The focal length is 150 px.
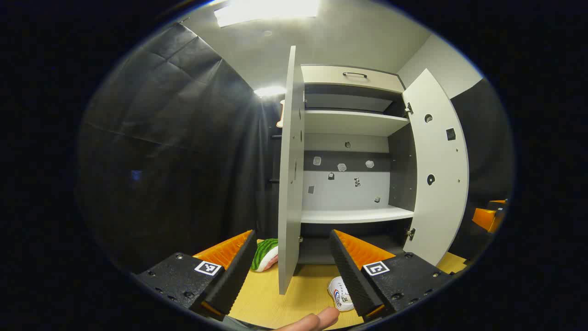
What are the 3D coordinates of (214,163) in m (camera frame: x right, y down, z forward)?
(-0.421, -0.024, 0.707)

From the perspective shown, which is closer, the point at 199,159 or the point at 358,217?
the point at 358,217

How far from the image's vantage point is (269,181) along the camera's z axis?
1.092 meters

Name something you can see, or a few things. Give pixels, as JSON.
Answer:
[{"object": "white shoe", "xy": [339, 294]}]

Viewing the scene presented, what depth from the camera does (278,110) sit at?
1.163m

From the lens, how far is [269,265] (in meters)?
0.503

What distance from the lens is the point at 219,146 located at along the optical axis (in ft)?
2.424

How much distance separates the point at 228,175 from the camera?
2.718ft

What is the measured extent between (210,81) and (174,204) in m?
0.728

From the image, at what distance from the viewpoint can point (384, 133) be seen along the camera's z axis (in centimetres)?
70.6

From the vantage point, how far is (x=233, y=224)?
841 millimetres

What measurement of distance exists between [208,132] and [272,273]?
81.5 centimetres

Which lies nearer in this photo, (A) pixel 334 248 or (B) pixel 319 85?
(A) pixel 334 248

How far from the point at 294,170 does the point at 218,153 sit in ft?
1.956

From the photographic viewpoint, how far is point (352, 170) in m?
0.781

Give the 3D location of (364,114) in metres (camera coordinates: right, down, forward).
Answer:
(0.299, -0.255, 0.533)

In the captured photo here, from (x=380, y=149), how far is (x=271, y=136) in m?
0.801

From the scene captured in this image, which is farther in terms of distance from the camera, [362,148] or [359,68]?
[362,148]
